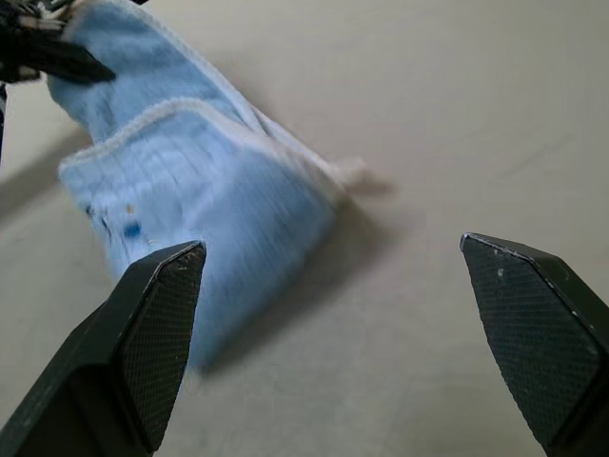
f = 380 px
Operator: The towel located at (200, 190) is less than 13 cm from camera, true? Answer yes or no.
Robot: no
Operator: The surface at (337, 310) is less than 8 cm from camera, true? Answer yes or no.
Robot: no
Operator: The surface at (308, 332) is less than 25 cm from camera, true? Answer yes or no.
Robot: yes
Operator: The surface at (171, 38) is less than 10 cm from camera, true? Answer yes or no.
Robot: no
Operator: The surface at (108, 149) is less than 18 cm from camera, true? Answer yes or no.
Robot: no
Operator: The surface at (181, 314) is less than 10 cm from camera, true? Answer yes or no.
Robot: yes
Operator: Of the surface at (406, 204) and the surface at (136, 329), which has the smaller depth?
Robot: the surface at (136, 329)
